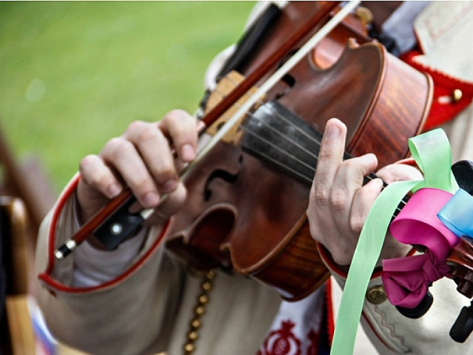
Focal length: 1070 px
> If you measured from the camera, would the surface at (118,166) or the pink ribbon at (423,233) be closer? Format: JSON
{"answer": "pink ribbon at (423,233)"}
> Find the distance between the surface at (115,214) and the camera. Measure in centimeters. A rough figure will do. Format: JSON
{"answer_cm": 101}
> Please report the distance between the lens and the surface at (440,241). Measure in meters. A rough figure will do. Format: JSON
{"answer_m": 0.71}
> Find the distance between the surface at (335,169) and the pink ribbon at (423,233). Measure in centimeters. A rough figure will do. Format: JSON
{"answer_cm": 14}
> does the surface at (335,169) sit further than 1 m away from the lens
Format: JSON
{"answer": false}
